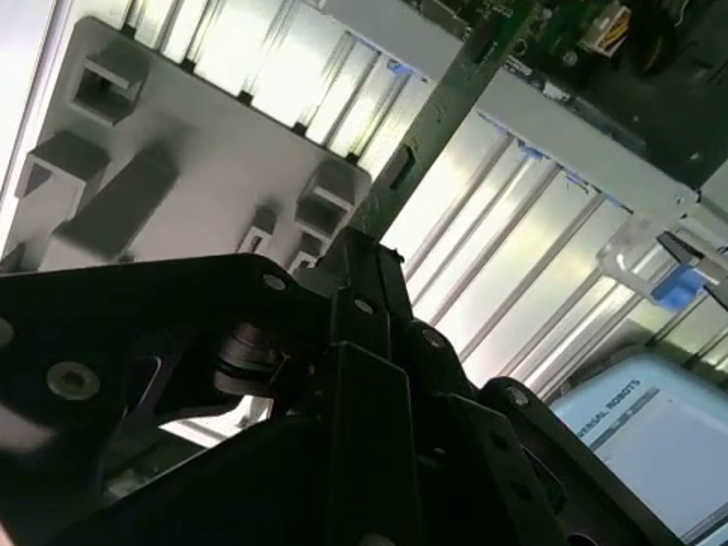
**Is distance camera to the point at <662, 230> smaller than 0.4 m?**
yes

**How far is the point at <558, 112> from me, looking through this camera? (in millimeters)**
217 mm or so.

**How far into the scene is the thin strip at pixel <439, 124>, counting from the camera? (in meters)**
Close to 0.184 m.

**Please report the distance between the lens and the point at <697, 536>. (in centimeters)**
It's about 56.9 cm away.

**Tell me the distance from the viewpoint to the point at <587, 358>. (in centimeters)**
About 48.2 cm.

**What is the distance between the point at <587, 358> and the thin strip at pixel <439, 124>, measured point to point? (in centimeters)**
roughly 35.5 cm

